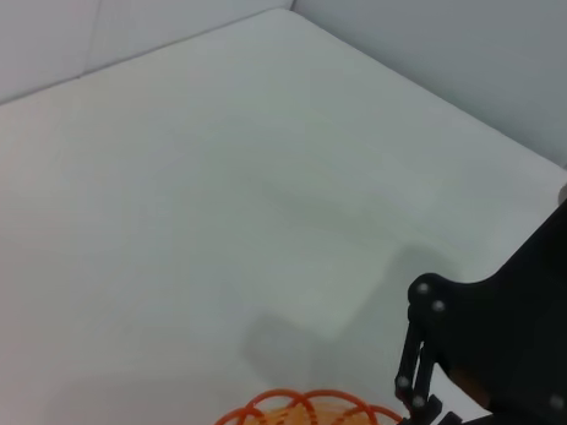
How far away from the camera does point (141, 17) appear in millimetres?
664

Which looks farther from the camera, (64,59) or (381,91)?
(381,91)

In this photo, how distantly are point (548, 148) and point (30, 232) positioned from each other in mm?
601

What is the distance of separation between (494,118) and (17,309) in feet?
2.02

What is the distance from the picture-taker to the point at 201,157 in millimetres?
604

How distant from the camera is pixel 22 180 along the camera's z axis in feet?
1.65

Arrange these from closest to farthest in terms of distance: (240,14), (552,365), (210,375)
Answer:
(552,365)
(210,375)
(240,14)

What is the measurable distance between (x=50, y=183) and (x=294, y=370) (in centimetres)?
20.8

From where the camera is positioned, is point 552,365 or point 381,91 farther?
point 381,91

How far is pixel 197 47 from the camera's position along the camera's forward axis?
0.76 metres

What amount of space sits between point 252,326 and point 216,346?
0.111 feet

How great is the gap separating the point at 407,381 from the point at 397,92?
0.58 meters

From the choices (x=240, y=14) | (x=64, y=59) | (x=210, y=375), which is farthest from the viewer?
(x=240, y=14)

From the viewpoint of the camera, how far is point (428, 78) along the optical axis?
886mm

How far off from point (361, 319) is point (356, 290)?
2.9 cm

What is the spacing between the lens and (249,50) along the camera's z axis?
79.3 cm

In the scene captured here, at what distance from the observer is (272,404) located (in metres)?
0.43

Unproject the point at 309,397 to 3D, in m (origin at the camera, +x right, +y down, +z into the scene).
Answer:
(0.015, 0.109, 0.434)

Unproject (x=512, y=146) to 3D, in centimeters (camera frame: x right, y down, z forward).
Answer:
(26.2, -7.5, 85.7)

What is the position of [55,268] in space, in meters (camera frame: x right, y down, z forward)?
(-0.137, 0.034, 0.451)

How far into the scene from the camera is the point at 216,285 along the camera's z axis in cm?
49.2

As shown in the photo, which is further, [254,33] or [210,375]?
[254,33]

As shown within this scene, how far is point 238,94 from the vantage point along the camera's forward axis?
2.325 feet
